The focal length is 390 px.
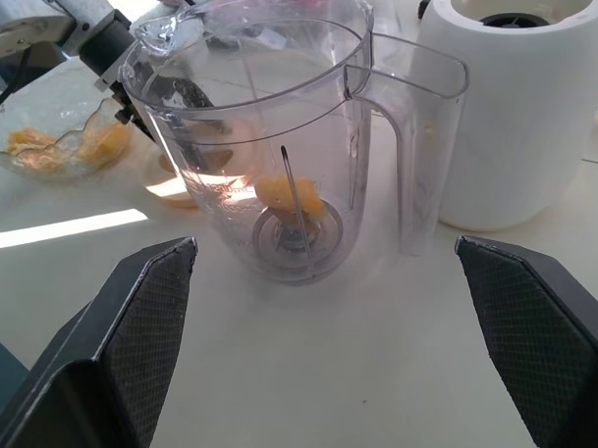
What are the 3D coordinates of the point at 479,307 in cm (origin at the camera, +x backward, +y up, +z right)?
(-9.0, -1.9, 4.2)

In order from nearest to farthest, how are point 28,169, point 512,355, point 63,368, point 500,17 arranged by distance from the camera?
point 63,368
point 512,355
point 500,17
point 28,169

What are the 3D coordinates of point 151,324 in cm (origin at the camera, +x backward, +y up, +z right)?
(-7.0, -1.8, -2.7)

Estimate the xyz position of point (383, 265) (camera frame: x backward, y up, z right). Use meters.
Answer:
(-0.294, -0.031, 0.064)

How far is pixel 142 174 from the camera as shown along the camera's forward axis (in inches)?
15.26

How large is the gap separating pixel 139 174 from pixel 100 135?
0.214 ft

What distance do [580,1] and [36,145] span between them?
1.644 ft

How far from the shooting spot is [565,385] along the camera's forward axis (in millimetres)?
62

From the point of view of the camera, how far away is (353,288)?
0.943ft

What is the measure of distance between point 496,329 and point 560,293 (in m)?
0.02

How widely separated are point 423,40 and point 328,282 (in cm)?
17.6

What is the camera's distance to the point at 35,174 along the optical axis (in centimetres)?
42.6

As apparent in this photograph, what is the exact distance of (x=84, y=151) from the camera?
1.373 feet

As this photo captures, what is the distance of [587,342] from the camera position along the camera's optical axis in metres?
0.06

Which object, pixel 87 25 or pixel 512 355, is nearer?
pixel 512 355

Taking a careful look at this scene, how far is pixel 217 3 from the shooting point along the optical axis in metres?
0.23

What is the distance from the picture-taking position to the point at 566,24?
198 mm

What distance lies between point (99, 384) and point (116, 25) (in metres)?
0.34

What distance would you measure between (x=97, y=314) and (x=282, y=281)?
0.801 feet

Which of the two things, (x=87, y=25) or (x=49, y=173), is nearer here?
(x=87, y=25)

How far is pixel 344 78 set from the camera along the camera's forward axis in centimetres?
15.6

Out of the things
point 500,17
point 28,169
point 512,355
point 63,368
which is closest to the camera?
point 63,368
